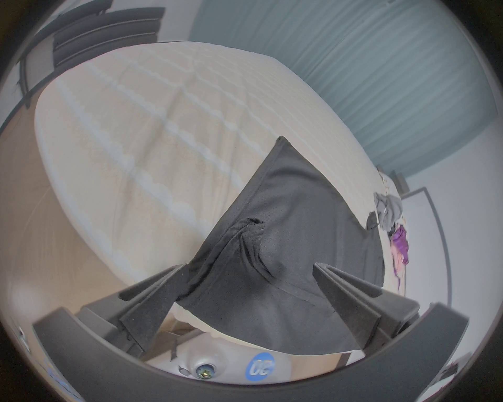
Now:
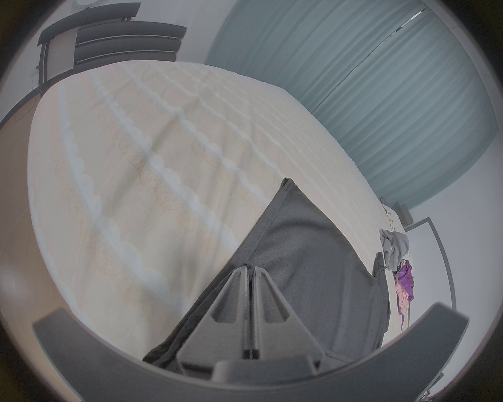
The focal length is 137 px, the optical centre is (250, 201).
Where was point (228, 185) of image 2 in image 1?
[232, 141]
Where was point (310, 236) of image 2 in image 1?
[303, 183]
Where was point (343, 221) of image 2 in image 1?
[334, 176]
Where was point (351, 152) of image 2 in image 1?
[346, 119]
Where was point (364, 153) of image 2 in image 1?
[359, 121]
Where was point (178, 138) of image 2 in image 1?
[186, 107]
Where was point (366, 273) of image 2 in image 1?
[358, 225]
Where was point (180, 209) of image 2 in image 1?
[197, 159]
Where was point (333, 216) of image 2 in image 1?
[325, 171]
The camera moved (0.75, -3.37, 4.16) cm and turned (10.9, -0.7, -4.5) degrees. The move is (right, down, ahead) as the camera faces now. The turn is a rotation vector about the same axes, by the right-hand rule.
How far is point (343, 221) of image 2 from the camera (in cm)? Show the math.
Match in image 1: (334, 176)
Lens distortion: too large to triangulate
Estimated depth: about 29.4 cm
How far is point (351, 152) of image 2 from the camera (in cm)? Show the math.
Match in image 1: (346, 119)
Lens distortion: too large to triangulate
Estimated depth: about 123.2 cm
